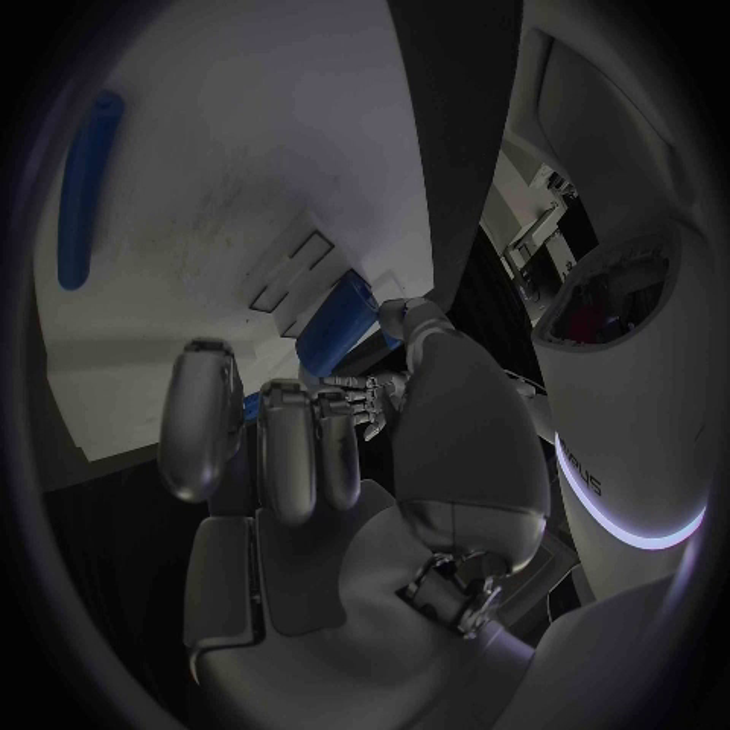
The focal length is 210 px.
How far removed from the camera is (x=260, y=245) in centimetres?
9.4

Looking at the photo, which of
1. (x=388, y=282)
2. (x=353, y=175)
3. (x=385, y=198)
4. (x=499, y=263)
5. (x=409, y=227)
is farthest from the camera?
(x=499, y=263)

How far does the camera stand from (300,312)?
139 mm

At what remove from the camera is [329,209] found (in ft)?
0.328

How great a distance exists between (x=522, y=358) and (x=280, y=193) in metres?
1.424

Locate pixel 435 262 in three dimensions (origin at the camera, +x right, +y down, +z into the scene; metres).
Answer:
(0.100, -0.107, 0.245)

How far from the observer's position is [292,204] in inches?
3.35

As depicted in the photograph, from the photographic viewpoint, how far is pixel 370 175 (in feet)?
0.305

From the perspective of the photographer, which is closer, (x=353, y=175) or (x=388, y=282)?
(x=353, y=175)

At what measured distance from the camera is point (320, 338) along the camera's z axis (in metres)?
0.132

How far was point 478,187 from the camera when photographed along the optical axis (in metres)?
0.146

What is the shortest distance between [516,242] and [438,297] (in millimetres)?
1258

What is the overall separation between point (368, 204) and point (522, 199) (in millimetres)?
1423

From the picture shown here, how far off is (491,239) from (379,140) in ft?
4.937

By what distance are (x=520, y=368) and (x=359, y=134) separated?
4.596 feet

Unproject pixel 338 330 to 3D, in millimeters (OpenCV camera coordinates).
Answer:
(-13, -17, 129)

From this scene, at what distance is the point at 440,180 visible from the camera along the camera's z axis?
0.120 meters

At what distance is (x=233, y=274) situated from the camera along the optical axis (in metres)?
0.098

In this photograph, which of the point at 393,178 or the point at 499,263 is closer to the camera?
the point at 393,178

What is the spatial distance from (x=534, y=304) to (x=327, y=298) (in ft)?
5.420

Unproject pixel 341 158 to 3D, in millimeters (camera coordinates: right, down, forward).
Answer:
(-8, -77, 77)

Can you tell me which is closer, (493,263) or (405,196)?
(405,196)

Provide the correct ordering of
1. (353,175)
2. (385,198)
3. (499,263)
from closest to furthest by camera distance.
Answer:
(353,175) < (385,198) < (499,263)
